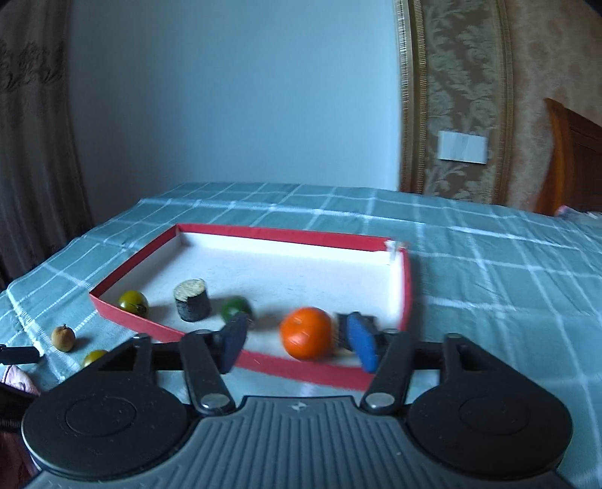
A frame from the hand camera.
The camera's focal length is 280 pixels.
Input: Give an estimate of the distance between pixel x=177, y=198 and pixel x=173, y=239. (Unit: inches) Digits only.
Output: 10.7
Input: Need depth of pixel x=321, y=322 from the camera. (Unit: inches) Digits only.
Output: 8.3
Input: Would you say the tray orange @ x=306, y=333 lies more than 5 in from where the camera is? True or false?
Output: true
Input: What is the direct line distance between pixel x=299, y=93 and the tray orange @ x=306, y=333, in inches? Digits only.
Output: 30.6
